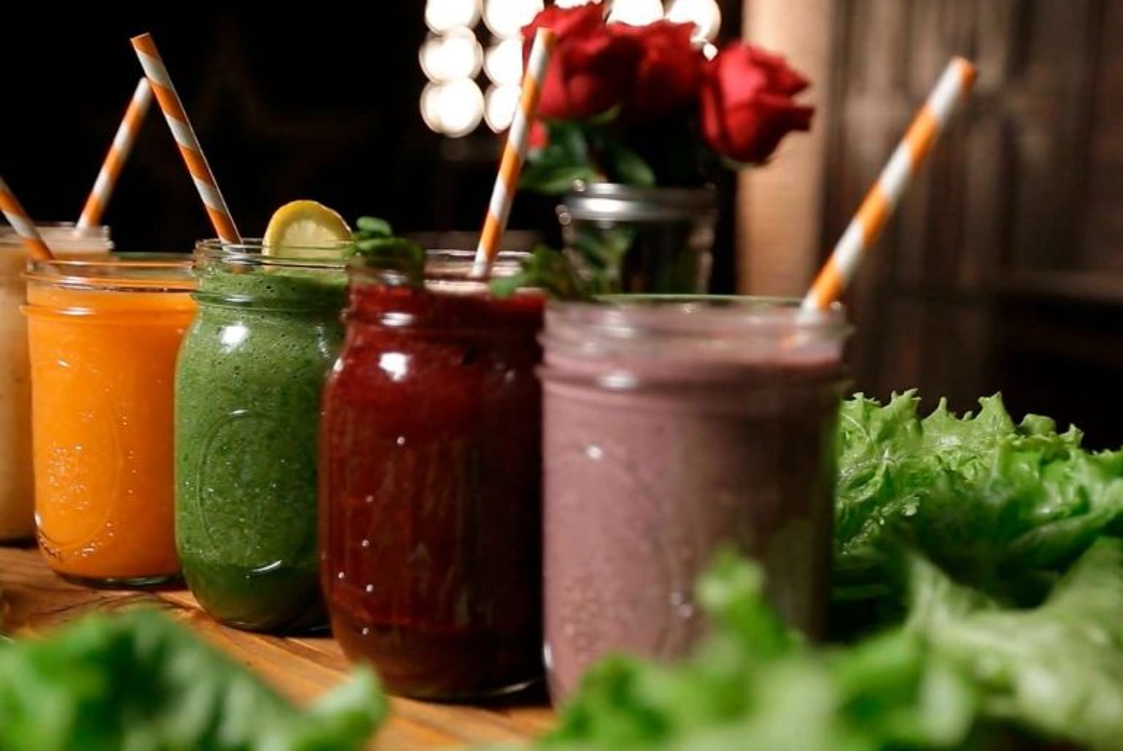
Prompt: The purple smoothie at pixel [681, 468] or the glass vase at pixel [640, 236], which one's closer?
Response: purple smoothie

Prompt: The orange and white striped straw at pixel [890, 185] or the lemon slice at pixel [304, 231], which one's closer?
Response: orange and white striped straw

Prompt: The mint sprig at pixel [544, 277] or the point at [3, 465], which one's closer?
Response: mint sprig at pixel [544, 277]

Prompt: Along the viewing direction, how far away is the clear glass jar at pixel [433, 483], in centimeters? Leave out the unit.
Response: 62.3

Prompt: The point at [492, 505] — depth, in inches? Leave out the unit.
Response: 24.6

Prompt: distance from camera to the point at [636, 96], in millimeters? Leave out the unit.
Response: 1037

